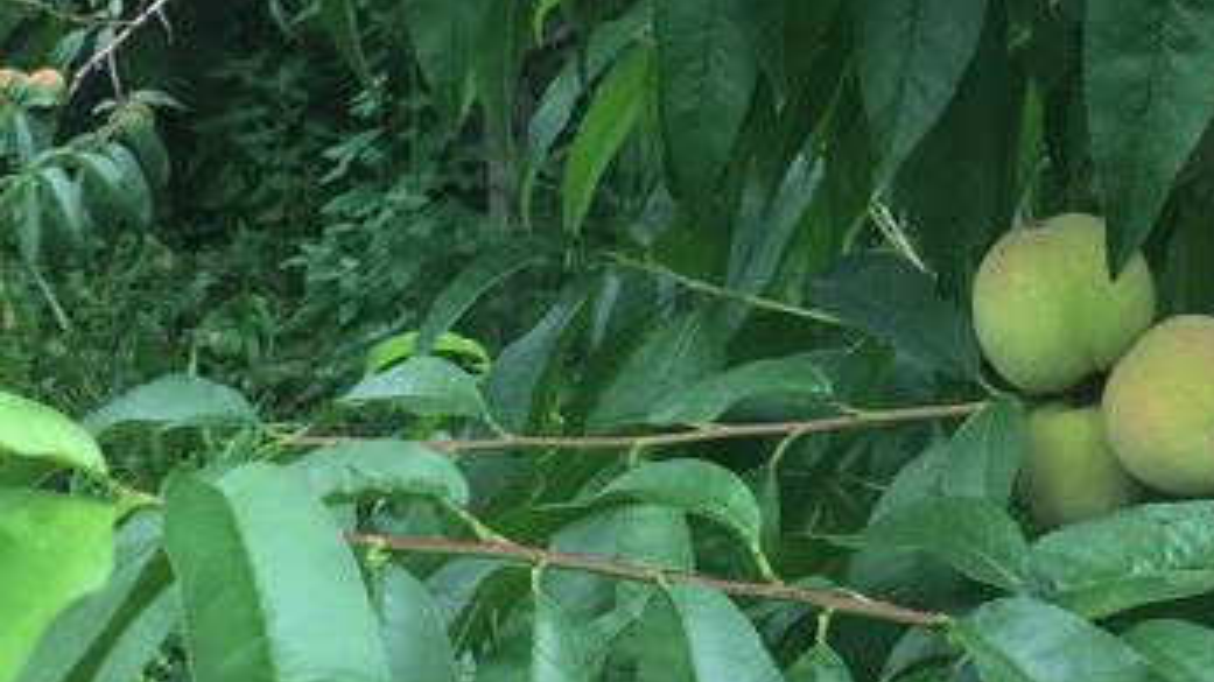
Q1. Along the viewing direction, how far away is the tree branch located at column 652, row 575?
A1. around 892 millimeters

